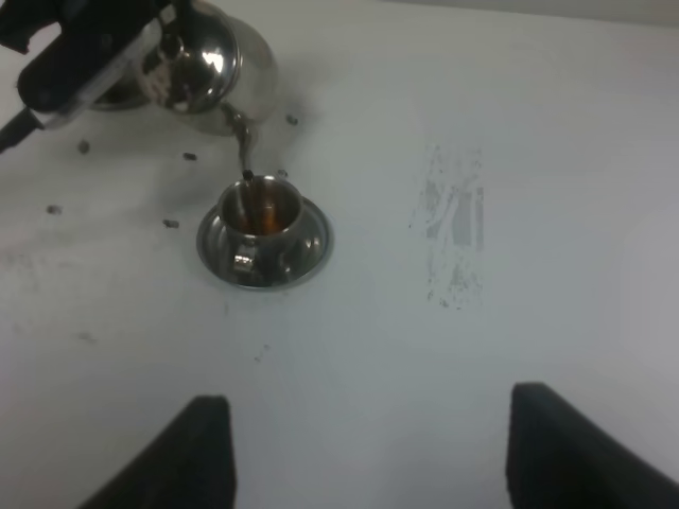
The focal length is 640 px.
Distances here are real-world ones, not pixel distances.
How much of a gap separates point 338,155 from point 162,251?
0.168 meters

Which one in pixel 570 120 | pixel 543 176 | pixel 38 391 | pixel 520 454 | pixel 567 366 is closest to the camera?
pixel 520 454

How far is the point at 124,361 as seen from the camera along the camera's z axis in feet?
1.321

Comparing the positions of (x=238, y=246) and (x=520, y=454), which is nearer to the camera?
(x=520, y=454)

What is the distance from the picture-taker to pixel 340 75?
60.7 centimetres

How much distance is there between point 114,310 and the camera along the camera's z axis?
42.7 cm

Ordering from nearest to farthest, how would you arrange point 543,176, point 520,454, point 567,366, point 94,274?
point 520,454, point 567,366, point 94,274, point 543,176

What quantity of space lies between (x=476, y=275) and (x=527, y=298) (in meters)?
0.038

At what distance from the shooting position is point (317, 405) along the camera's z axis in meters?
0.388

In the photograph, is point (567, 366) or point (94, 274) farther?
point (94, 274)

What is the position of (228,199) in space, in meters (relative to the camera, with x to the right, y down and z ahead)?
(-0.074, -0.040, 0.438)

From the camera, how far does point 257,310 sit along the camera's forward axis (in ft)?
1.413

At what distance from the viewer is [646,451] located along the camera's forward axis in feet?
1.244

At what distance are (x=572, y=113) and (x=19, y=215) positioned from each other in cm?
47.0

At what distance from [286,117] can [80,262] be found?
0.218 meters

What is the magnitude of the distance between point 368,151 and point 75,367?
0.928 ft

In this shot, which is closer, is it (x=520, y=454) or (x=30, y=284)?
(x=520, y=454)

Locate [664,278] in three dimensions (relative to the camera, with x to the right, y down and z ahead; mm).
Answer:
(235, 14, 463)

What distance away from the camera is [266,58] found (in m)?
0.415

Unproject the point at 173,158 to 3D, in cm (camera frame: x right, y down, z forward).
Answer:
(-13.4, -8.2, 52.4)

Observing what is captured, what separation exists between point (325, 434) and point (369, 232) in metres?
0.163

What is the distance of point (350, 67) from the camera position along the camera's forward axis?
0.617 m

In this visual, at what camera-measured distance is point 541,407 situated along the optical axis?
0.343 feet
